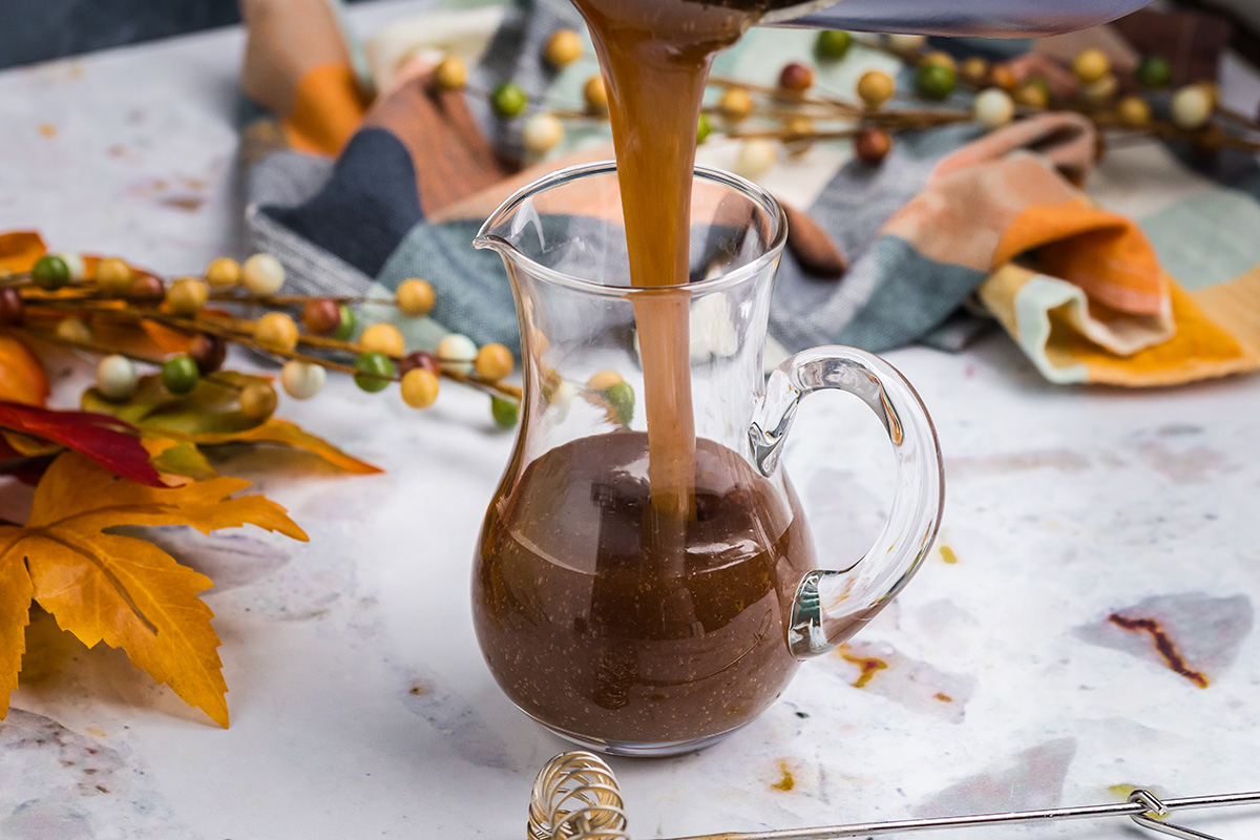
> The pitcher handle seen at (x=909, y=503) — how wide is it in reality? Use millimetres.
40
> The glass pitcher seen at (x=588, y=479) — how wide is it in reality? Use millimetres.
97
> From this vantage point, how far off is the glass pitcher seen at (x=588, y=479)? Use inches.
15.7
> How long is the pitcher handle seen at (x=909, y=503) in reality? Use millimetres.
62
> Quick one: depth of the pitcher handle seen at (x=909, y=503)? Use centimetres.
39.5
